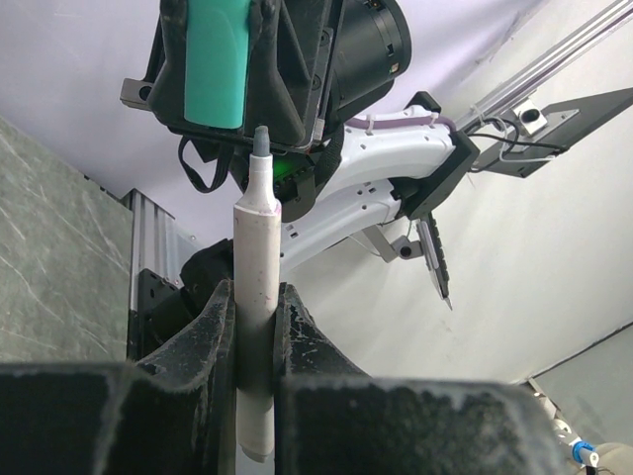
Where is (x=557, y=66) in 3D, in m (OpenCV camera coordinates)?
(0.437, -0.311, 0.813)

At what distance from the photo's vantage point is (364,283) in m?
1.35

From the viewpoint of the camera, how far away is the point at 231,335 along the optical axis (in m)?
0.09

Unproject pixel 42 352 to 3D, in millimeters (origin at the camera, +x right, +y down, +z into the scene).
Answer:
(-248, 104, 362)

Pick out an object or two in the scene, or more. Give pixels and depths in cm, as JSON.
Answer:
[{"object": "white pen", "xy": [256, 247], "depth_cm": 10.6}, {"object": "teal cap", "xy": [217, 60], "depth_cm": 8.4}]

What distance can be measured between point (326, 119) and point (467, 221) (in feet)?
3.65

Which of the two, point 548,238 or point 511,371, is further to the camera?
point 511,371

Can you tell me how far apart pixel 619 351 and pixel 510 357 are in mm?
609

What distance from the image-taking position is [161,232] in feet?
2.28

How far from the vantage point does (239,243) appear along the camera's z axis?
0.350ft

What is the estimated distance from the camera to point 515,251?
1493 mm

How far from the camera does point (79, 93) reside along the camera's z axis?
585 mm

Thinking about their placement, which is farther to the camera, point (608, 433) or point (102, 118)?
point (608, 433)

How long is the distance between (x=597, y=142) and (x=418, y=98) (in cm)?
103.4

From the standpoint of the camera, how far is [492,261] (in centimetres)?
149.4

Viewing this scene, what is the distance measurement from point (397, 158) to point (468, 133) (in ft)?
1.44

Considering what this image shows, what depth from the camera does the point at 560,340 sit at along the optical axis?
2112 mm

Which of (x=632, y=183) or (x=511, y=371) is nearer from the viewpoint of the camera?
(x=632, y=183)
